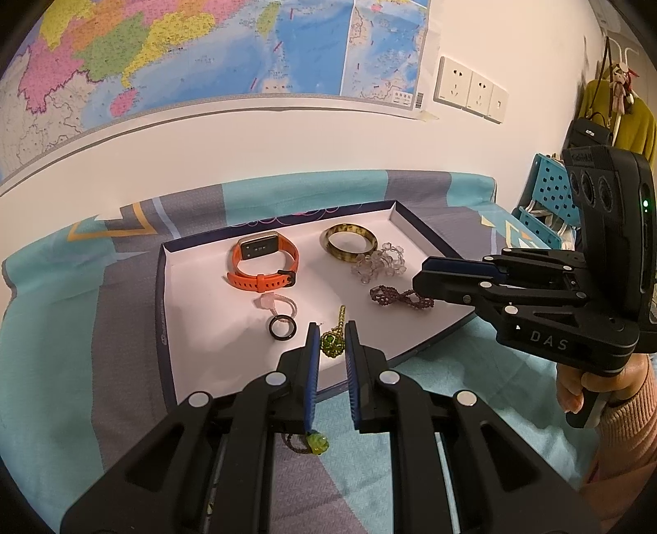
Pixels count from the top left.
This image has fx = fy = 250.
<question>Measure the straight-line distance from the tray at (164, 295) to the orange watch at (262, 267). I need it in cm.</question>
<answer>10.3 cm</answer>
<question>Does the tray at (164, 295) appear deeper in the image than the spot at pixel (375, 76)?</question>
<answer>no</answer>
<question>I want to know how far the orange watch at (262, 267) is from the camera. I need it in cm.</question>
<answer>25.0 cm</answer>
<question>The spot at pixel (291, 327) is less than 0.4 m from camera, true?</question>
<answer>yes</answer>
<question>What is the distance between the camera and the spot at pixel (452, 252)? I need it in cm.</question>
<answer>26.6 cm</answer>
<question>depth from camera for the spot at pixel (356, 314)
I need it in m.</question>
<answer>0.222 m</answer>
